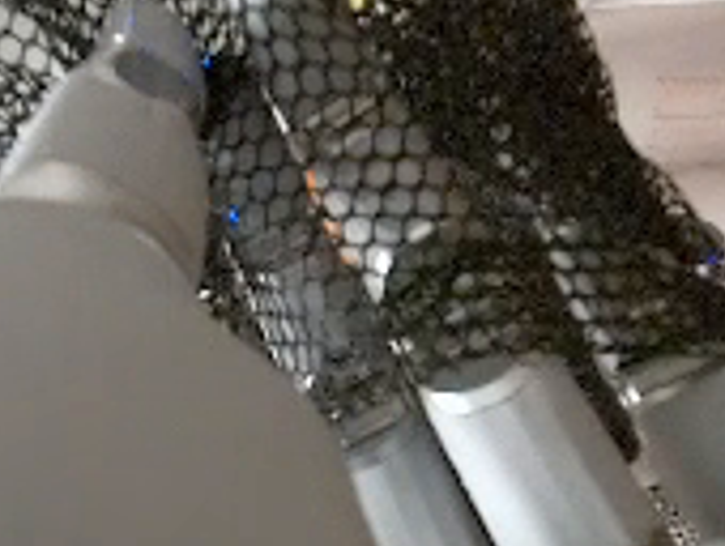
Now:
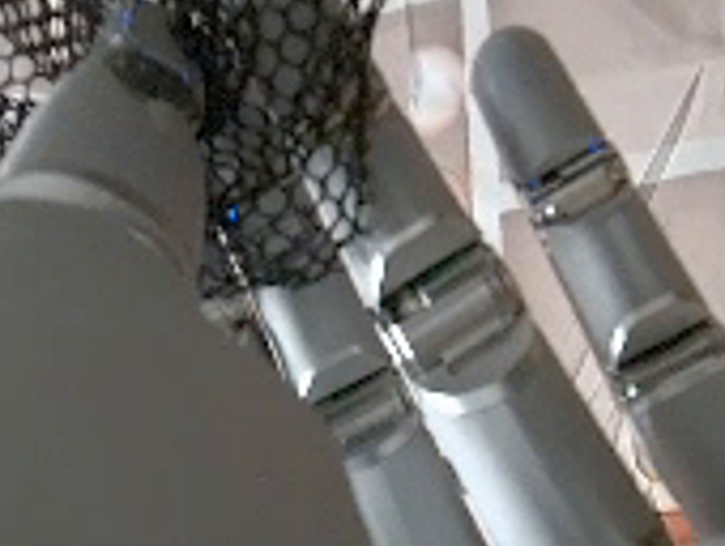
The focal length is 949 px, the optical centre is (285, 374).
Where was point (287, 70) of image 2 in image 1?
moved
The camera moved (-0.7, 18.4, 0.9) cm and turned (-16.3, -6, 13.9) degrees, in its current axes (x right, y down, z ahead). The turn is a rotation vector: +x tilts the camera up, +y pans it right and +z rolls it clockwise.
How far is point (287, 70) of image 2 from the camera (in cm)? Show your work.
In image 1: it moved, so can't triangulate
Estimated depth: about 11.8 cm
